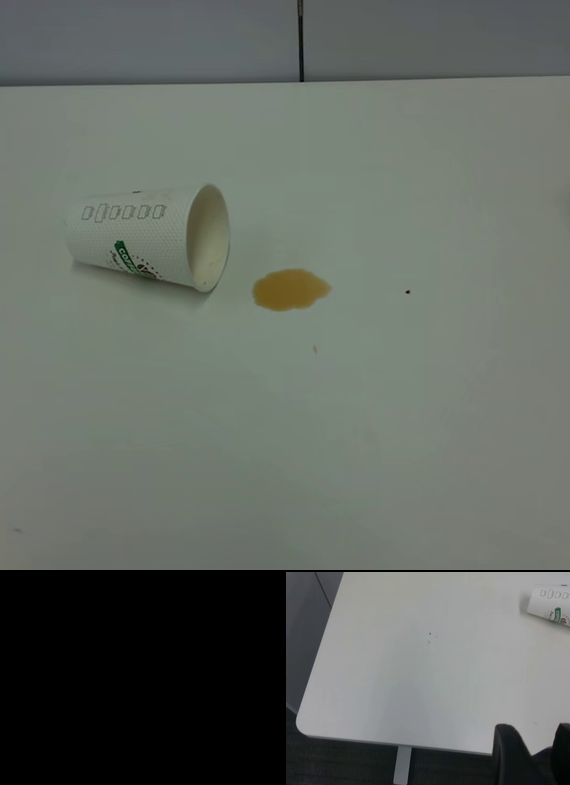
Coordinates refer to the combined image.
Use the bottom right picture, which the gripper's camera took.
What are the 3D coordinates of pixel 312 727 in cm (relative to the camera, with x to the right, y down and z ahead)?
(-19.9, 7.7, 46.2)

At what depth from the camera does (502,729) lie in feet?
0.38

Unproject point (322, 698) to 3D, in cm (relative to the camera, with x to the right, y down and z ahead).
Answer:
(-19.3, 2.9, 48.7)

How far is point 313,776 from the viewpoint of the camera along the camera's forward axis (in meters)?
1.26

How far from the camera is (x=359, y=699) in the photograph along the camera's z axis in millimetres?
488

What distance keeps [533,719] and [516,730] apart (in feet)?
0.12

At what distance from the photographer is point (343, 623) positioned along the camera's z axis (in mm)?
566

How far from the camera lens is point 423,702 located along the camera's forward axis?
0.49 metres

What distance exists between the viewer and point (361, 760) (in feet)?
4.24

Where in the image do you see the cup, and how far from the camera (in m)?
(552,607), 0.527 m

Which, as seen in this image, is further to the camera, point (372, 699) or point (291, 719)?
point (291, 719)

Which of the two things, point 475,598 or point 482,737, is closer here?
point 482,737

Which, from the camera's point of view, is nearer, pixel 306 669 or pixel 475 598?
pixel 475 598

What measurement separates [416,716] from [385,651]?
151 mm

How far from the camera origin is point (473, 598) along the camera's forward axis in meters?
0.60

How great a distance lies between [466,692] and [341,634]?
0.909ft

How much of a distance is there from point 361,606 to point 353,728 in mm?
273

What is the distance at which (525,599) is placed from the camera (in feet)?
1.98
